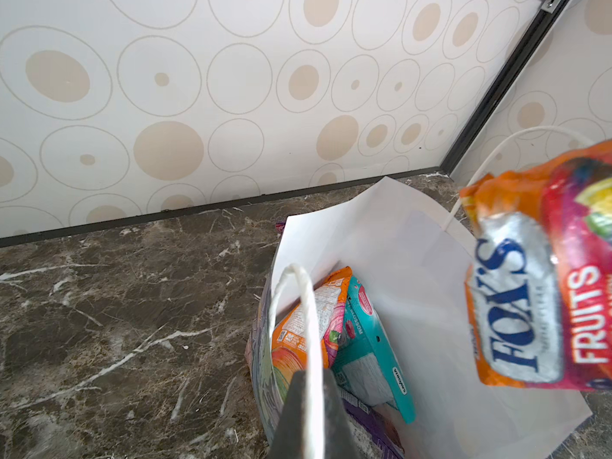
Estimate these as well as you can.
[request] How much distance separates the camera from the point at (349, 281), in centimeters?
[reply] 32.5 cm from the camera.
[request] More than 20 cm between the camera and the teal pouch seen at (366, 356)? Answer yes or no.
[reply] yes
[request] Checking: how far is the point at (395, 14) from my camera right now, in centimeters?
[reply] 47.4 cm or so.
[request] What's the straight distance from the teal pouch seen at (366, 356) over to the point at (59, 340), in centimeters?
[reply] Just about 36.7 cm.
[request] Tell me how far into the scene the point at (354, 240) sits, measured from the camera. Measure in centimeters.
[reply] Roughly 30.1 cm from the viewpoint.
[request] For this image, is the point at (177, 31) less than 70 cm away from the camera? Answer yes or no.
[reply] yes
